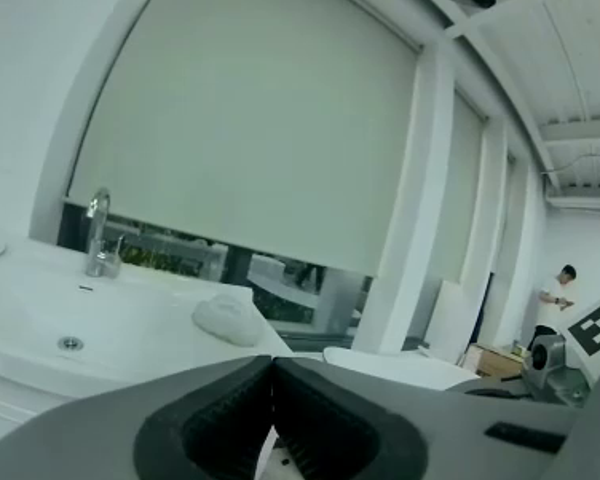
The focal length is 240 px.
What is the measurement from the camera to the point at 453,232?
1.724m

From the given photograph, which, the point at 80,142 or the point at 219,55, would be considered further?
the point at 219,55

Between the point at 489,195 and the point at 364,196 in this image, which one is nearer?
the point at 364,196

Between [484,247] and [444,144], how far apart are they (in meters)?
0.998

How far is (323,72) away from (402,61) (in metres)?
0.684

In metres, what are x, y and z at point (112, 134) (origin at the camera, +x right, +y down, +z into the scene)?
(-0.681, -0.396, 0.689)

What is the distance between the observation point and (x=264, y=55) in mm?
909

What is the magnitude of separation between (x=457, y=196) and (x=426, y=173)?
0.669m

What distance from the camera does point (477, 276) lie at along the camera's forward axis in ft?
5.772

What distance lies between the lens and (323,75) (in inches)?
41.54

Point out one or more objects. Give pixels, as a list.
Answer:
- sink (11,300)

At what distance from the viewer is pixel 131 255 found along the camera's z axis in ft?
4.272

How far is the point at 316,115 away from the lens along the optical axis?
106.6 cm

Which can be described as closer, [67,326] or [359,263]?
[67,326]

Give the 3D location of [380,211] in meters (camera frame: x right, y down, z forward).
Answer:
(0.449, -0.159, 1.321)

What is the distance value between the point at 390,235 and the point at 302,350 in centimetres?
83.1

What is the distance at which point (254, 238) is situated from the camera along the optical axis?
3.296ft

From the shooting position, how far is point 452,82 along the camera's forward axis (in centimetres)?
133.5
